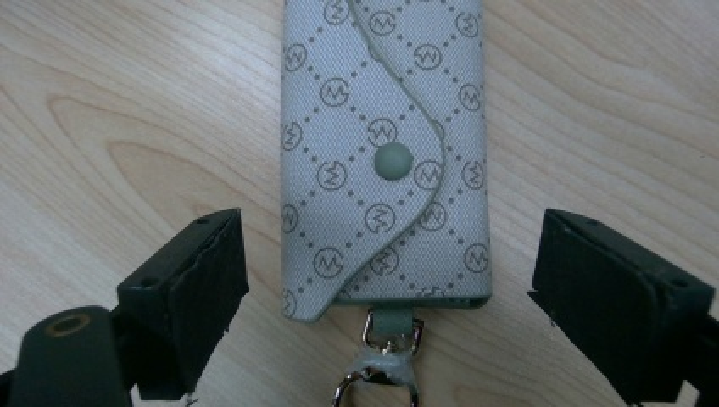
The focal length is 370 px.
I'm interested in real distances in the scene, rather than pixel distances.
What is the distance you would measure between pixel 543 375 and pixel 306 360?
80 mm

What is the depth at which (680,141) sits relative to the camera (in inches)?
5.05

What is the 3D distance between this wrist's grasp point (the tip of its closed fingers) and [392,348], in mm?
40

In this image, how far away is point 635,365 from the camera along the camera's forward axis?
6.5 cm

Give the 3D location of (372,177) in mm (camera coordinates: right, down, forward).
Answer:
(4, -7, 104)

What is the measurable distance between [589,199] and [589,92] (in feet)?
0.12

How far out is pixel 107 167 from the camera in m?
0.13

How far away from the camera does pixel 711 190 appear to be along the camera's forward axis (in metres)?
0.13

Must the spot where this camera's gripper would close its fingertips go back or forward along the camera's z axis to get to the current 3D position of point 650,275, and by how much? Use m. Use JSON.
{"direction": "back", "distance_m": 0.051}

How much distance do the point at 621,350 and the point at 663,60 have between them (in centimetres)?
11.7

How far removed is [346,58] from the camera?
10.6 centimetres

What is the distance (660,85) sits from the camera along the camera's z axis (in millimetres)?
130

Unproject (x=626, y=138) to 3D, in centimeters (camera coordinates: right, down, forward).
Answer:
(9.4, -2.3, 12.9)

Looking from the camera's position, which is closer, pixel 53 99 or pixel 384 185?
pixel 384 185

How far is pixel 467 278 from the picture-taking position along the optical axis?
0.348 feet

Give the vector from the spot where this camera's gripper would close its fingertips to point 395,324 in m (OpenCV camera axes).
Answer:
(0.003, 0.031, 0.003)

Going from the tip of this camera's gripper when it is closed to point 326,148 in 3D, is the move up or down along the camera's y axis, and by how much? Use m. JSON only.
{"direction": "up", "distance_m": 0.022}

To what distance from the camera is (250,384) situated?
12.4cm

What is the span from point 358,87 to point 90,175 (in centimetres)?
10.1

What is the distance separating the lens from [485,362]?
0.405ft

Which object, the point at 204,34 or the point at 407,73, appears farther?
the point at 204,34

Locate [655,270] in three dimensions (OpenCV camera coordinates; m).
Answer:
(0.051, 0.012, 0.062)

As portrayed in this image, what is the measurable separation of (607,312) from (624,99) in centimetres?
9.5

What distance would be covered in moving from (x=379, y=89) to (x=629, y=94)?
94 millimetres
